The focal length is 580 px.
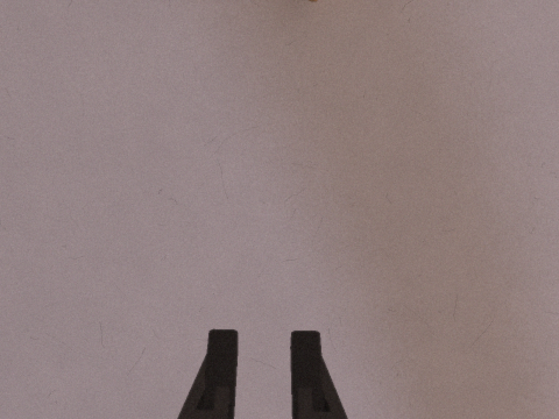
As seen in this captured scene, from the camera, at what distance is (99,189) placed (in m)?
0.30

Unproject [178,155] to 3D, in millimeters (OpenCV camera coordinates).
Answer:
(-52, -28, 297)

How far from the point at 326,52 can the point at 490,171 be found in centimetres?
11.0

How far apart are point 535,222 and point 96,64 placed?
248mm

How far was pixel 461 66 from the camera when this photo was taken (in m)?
0.29

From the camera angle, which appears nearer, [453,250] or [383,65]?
[383,65]

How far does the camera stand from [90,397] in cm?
34.3

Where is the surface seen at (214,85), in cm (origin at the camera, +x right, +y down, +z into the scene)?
(-3.2, -6.1, 28.7)

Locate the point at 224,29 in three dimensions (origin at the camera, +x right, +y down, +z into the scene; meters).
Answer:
(-0.027, -0.086, 0.278)

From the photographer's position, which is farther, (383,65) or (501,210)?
(501,210)

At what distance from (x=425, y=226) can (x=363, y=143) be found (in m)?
0.06

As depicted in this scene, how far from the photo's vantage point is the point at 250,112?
0.29 m

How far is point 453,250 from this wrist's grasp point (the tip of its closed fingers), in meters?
0.22

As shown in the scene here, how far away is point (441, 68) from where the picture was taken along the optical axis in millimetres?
294

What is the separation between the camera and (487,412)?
372mm

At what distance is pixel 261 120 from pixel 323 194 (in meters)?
0.05

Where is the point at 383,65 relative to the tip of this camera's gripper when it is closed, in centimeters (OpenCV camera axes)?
(5.5, -10.2, 15.5)

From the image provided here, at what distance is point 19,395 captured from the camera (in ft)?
1.11

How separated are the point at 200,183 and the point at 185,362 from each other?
0.11 metres

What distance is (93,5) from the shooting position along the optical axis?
0.27 m

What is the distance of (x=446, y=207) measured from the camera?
32.0cm

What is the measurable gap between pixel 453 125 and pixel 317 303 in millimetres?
123
